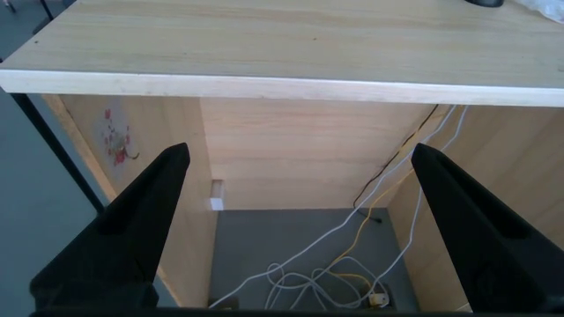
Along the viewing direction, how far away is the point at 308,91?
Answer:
Somewhere near 24.9 cm.
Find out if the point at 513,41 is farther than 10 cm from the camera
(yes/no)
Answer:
yes
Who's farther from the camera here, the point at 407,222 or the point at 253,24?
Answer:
the point at 407,222
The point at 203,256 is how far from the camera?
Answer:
Approximately 89.2 cm.
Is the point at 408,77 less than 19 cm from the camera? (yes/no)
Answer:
no
